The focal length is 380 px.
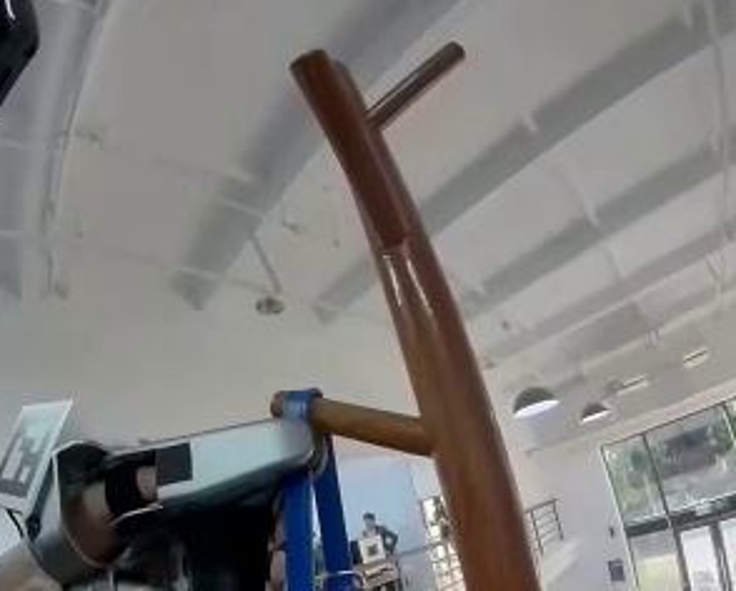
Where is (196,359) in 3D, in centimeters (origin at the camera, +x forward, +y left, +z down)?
(336.5, 162.6, 54.2)

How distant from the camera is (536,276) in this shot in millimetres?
4130

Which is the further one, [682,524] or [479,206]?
[682,524]

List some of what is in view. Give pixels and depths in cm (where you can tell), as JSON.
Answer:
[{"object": "rack", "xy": [431, 366], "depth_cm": 16.3}, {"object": "strap", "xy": [306, 542]}]

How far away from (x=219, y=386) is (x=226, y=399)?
0.142 m

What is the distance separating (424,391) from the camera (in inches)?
6.36

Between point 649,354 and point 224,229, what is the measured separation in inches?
233.58

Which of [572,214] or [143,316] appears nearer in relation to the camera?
[143,316]

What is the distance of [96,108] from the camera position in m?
1.869

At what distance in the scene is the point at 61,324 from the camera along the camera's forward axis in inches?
103.14

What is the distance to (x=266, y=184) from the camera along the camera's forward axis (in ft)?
9.005

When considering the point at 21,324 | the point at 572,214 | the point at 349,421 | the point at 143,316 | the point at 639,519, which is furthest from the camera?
the point at 639,519

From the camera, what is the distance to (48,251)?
222.0 centimetres

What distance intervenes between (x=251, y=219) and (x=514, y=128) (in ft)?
7.005

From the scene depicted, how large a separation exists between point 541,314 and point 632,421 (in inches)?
102.47

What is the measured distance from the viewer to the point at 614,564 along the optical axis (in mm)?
4446

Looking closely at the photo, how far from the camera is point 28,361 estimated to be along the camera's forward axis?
2.318 meters

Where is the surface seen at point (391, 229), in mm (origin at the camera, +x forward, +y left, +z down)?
(194, -12, -33)
